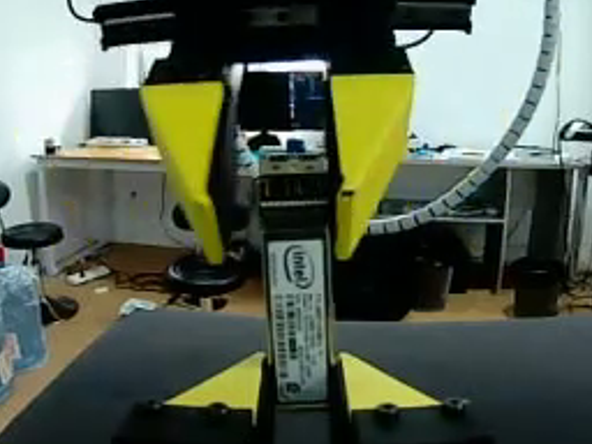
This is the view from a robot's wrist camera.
The picture puts the optical module at pixel (297, 287) at a depth of 0.10 m.
The spot at (475, 126) appears at a camera distance of 2.68 m.
The distance of the spot at (475, 126) from the optical module at pixel (297, 287) is about 2.84 m.
Of the spot at (498, 366) and the spot at (116, 186), the camera is closer to the spot at (498, 366).
Comparing the spot at (49, 269) and the spot at (160, 387), the smaller distance from the camera belongs to the spot at (160, 387).
